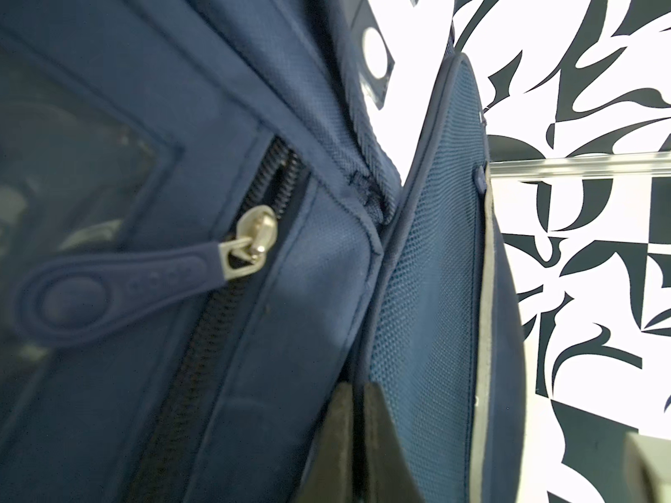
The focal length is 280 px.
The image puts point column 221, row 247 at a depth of 6.4 cm.
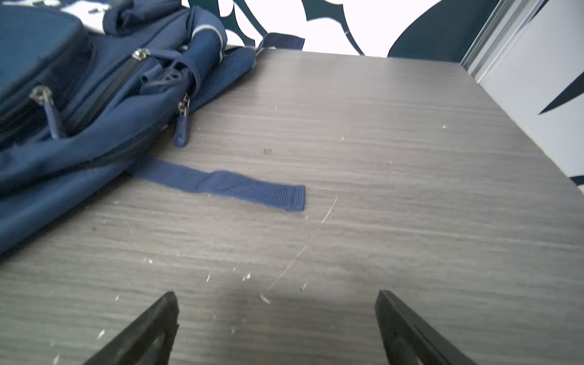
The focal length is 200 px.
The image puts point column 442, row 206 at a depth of 18.0 cm.
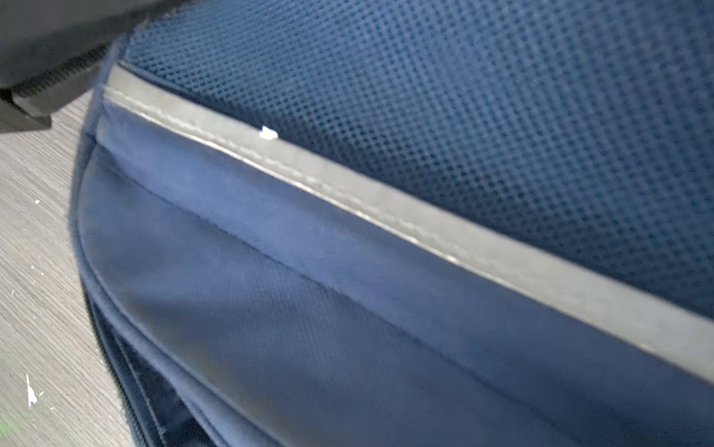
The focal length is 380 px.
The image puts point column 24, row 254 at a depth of 23.5 cm.
